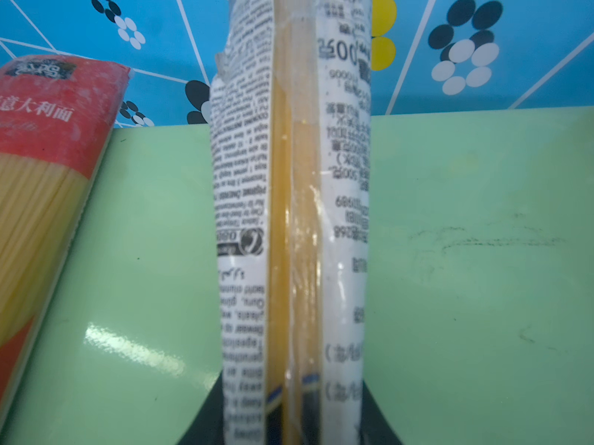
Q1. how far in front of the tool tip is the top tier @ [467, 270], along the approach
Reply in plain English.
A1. I'd say 4.5 centimeters.

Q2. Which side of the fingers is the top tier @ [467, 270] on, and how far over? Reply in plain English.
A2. About 9.9 centimeters to the right, I think.

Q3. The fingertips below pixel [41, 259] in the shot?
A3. Yes.

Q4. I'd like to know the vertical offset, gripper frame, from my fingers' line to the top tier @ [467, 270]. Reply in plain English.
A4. Looks like 0.6 centimeters up.

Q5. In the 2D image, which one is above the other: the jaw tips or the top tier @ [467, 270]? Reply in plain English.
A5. In the 2D image, the top tier @ [467, 270] is above the jaw tips.

